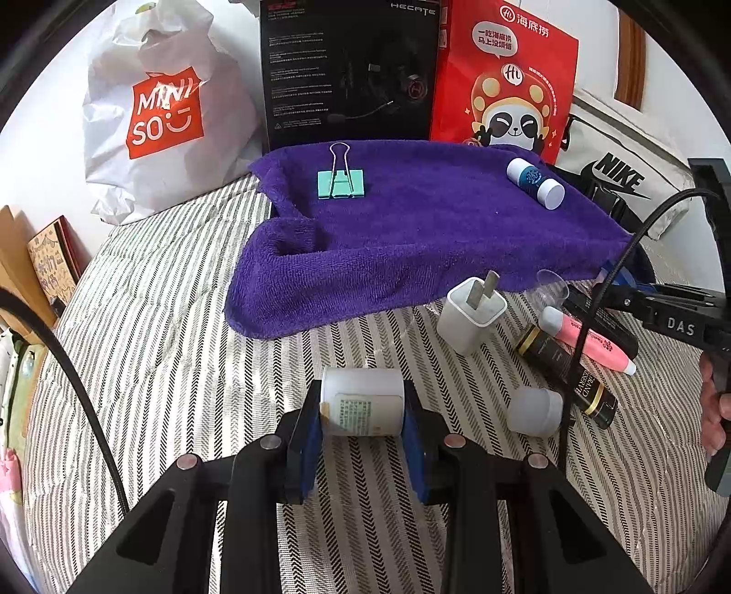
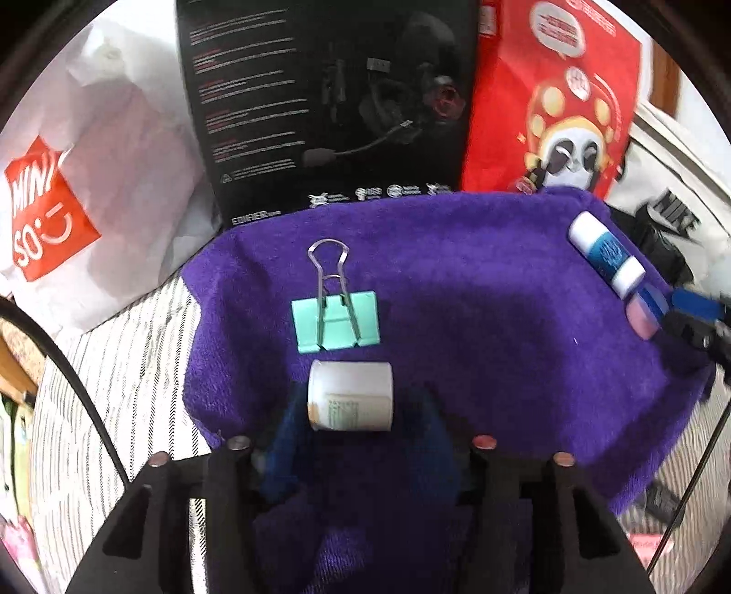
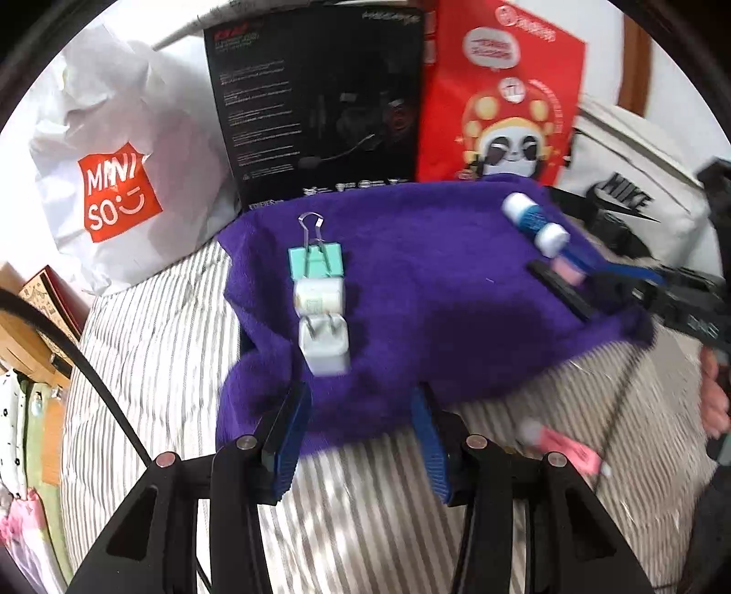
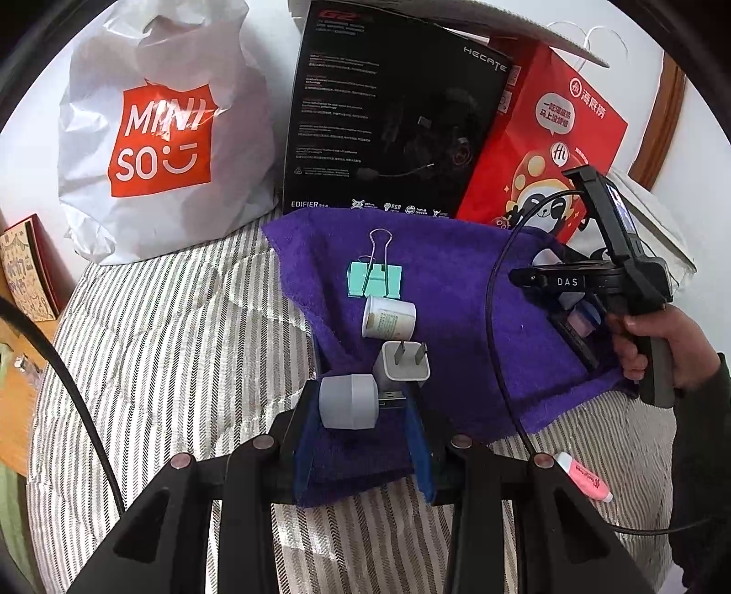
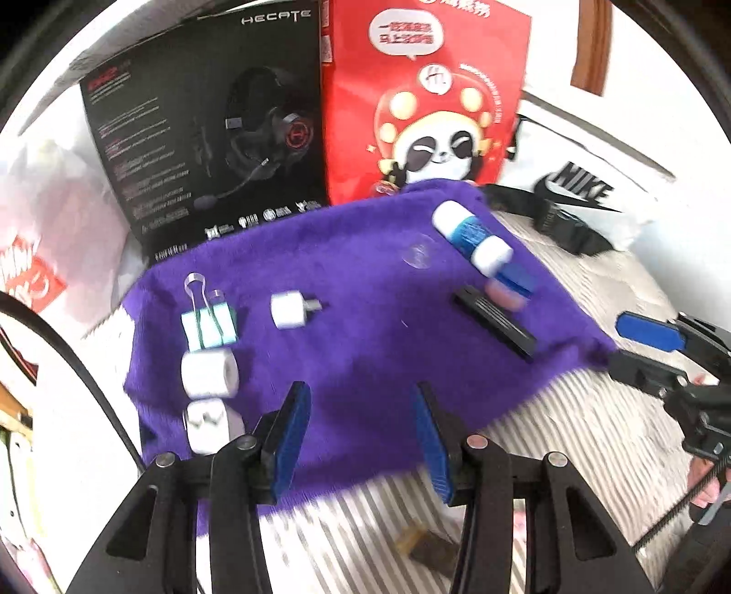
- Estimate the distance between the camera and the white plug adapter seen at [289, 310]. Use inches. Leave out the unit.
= 7.5
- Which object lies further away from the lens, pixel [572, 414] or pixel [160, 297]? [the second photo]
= pixel [160, 297]
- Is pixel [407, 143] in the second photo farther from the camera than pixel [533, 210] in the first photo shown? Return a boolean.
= false
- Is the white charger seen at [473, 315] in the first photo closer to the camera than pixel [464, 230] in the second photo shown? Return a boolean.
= true
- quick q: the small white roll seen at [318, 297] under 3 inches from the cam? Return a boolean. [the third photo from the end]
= false
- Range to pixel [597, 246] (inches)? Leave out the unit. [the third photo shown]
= 10.7
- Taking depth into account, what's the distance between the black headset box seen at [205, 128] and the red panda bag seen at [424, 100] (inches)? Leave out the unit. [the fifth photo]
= 7.8
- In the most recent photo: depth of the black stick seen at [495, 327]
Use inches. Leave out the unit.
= 7.8
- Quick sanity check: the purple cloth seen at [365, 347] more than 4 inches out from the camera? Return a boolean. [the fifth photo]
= true
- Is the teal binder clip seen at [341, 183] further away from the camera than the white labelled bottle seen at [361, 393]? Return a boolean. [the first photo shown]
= true
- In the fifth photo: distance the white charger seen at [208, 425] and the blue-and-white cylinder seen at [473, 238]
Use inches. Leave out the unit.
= 9.6
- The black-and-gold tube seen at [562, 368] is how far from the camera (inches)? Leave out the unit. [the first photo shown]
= 4.8
